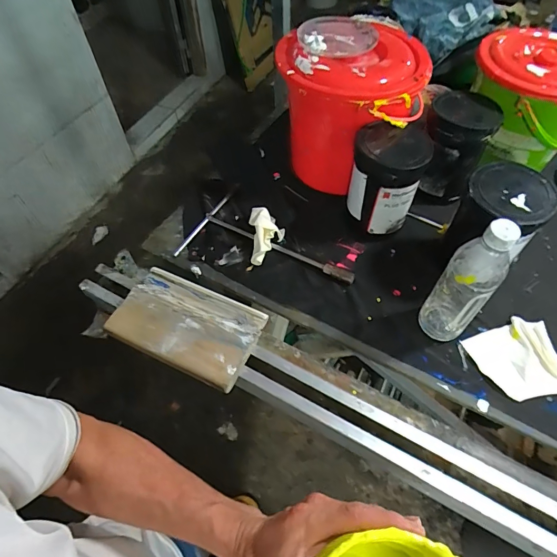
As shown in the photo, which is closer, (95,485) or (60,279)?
(95,485)

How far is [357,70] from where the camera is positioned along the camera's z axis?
0.532 meters

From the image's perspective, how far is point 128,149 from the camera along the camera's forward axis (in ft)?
6.772

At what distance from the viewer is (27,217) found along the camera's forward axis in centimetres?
155.7

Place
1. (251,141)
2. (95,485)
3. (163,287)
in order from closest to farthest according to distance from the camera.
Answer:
(95,485) → (163,287) → (251,141)

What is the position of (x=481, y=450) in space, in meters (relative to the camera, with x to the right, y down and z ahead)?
(0.243, 0.206, 0.456)

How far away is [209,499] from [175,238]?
1.439 feet

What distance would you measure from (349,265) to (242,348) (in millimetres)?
232

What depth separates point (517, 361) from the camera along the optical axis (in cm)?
51.4

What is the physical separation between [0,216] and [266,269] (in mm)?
1345

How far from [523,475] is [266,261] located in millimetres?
432

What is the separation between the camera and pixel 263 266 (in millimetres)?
616

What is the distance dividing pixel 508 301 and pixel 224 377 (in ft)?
1.400

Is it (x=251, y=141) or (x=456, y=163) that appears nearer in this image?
(x=456, y=163)

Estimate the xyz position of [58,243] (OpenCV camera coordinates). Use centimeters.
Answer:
(-95.2, -15.1, 165.0)

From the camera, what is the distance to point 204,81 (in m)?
2.174

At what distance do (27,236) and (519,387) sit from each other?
175.6 centimetres

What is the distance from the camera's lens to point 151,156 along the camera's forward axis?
6.610 feet

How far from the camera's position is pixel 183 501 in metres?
0.336

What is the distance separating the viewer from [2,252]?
57.26 inches

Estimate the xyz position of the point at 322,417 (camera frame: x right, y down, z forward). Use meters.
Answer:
(0.053, 0.167, 0.460)

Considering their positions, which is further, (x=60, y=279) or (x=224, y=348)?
(x=60, y=279)

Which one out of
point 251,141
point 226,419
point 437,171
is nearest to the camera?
point 437,171
